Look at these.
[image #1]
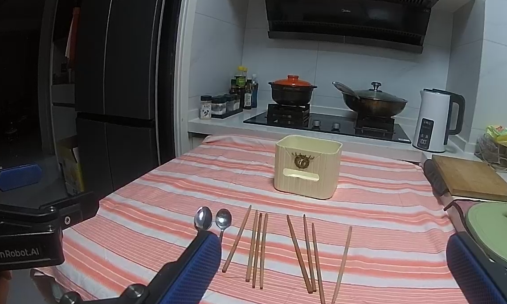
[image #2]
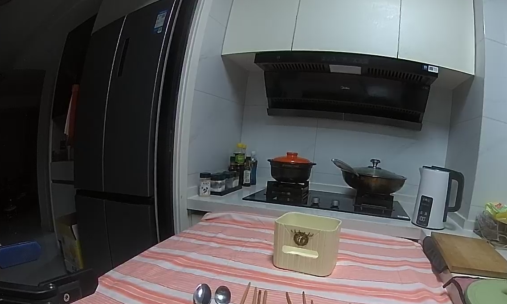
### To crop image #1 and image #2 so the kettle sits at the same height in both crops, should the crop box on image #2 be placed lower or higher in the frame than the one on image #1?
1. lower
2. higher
1. lower

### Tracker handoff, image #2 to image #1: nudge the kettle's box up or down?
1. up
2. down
1. up

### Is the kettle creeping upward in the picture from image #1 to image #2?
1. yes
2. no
2. no

